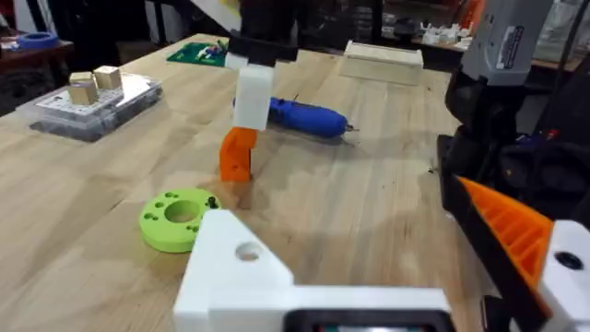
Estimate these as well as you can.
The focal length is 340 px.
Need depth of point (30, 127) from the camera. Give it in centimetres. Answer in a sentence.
Point (30, 127) appears at a camera distance of 53.0 centimetres.
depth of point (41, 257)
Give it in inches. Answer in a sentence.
Along the camera's viewing axis, point (41, 257) is 13.1 inches out.
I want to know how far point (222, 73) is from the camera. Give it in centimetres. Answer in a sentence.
The camera sees point (222, 73) at a depth of 78.5 centimetres.
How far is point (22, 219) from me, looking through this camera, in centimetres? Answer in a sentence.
Looking through the camera, point (22, 219) is about 37.2 centimetres away.
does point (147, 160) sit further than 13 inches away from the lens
yes
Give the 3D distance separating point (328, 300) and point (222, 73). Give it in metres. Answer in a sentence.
The actual distance between point (328, 300) and point (222, 73) is close to 0.768 metres.
